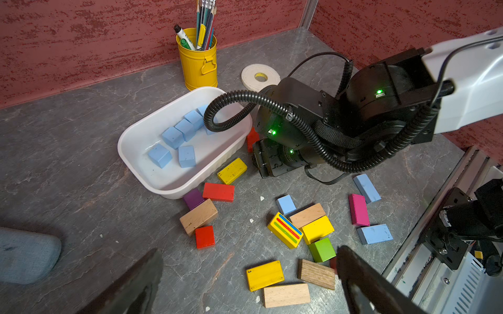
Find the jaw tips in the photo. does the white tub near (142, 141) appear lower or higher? In the photo, the white tub near (142, 141) appears higher than the jaw tips.
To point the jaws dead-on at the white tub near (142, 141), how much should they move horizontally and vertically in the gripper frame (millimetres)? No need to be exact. To center the white tub near (142, 141) on the tool axis, the gripper moves 222mm left and 54mm down.
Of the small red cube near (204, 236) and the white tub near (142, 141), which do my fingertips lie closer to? The small red cube is closer.
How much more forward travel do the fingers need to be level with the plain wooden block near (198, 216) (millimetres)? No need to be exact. Approx. 167mm.
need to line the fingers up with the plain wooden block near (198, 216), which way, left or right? The answer is left.
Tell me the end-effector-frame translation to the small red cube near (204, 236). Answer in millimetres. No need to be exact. The gripper should go 74mm left, 157mm down and 143mm forward.
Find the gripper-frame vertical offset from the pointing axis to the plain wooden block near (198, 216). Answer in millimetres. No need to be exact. Shift 140mm down.
